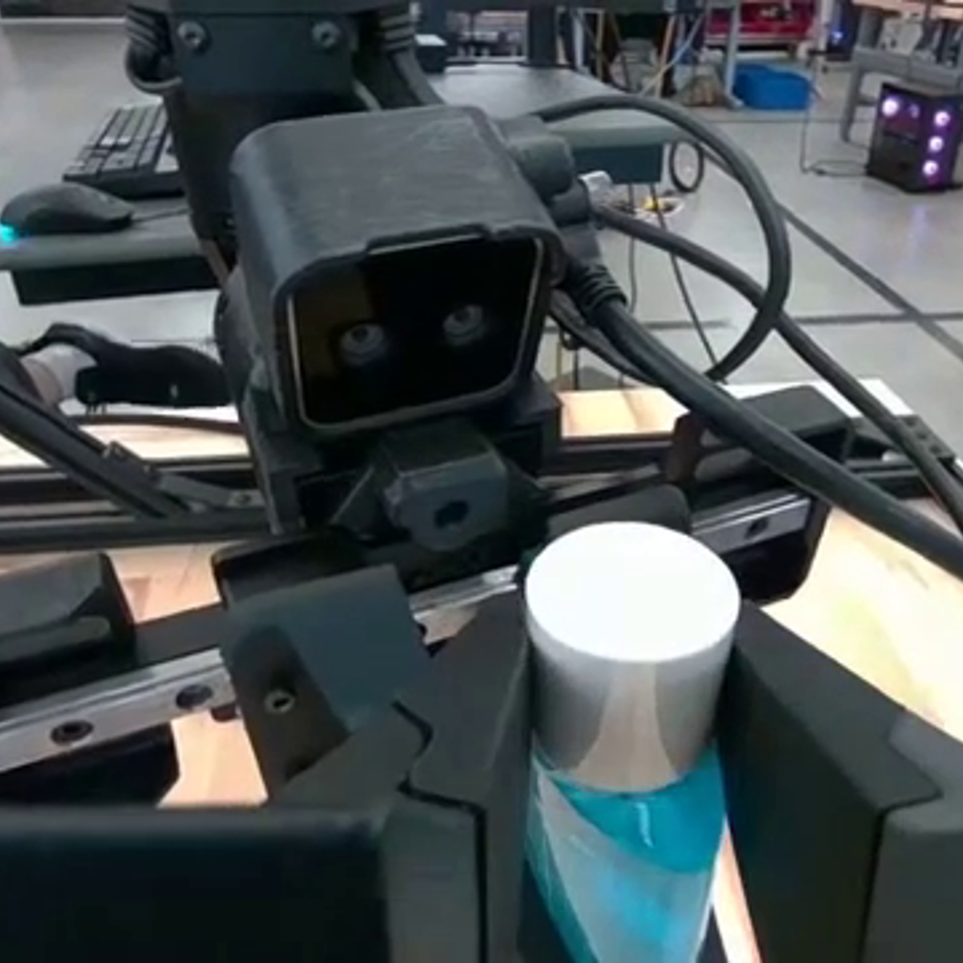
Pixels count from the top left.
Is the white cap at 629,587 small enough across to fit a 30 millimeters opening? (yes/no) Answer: yes
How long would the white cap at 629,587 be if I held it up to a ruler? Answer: ~29 millimeters
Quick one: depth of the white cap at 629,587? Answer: ~93 millimeters
